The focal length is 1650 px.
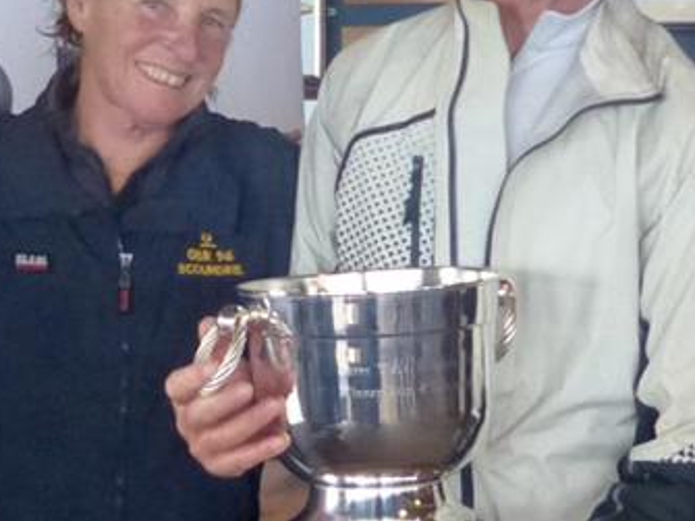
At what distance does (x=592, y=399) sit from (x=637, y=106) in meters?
0.30

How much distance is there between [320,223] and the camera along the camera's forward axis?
190 cm

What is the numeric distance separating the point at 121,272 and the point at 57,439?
0.20 m

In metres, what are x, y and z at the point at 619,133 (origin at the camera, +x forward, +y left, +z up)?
(1.69, -0.28, 0.13)

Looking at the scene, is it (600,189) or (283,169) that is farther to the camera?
(283,169)

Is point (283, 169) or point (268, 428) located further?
point (283, 169)

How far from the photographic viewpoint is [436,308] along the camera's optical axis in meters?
1.52

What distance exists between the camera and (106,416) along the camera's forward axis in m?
1.89

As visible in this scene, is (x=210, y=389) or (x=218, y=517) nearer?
(x=210, y=389)

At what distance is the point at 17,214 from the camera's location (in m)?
1.93

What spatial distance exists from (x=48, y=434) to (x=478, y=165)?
588mm

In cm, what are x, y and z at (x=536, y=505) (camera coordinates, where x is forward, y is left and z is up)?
(173, -20, -25)

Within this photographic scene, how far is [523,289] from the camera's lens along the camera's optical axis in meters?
1.71

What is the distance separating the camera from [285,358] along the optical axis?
1579 millimetres

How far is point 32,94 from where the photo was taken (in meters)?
3.07

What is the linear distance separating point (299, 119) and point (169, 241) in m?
1.24

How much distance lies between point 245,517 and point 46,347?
0.31 meters

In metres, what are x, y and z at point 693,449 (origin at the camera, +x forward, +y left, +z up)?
(1.63, -0.34, -0.19)

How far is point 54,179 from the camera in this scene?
6.35 feet

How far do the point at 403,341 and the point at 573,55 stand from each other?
445 mm

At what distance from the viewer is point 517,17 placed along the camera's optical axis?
1.85 metres
